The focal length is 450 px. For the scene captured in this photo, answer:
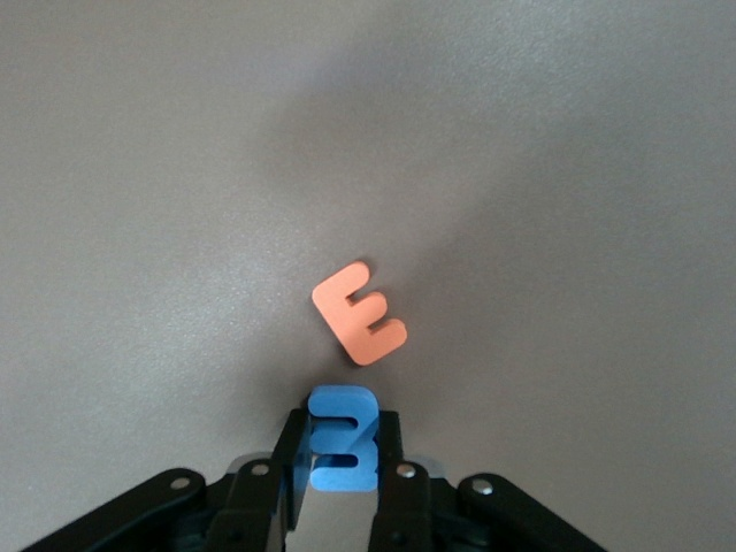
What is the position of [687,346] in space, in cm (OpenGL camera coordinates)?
(11.2, -2.3, -15.6)

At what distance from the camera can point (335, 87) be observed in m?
0.143

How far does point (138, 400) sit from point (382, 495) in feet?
0.336

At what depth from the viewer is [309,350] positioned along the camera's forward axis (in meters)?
0.157

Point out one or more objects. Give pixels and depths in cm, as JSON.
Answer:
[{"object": "blue letter", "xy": [343, 436], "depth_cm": 15.1}]

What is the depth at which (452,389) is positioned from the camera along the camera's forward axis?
0.159 m

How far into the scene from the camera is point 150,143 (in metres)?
0.146

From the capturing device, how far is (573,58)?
142 mm

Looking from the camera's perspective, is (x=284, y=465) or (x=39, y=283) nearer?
(x=284, y=465)

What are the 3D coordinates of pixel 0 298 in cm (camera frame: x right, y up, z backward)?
(-12.9, -0.6, -15.4)

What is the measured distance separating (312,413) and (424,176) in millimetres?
90

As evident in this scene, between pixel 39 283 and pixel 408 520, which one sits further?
pixel 39 283

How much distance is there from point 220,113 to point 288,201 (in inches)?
1.41

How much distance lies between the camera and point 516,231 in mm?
150

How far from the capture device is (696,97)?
144 mm

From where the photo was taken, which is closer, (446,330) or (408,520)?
(408,520)

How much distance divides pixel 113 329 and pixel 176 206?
50mm

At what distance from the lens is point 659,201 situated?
149 mm
